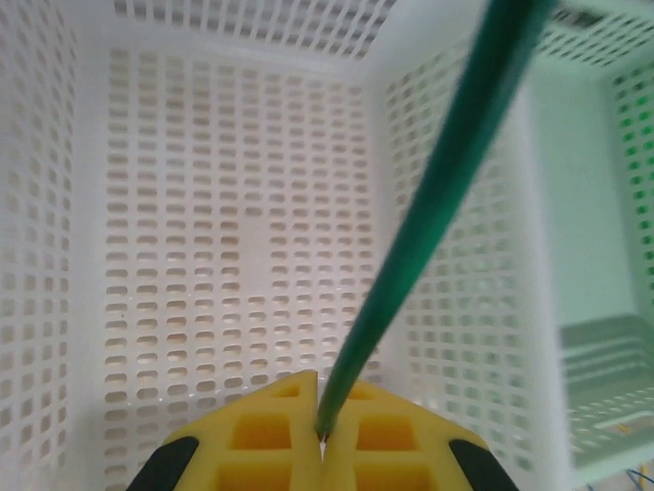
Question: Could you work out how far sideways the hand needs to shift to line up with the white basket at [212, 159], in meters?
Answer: left: 0.070 m

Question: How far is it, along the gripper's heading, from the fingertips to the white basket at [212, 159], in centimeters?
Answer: 18.0 cm

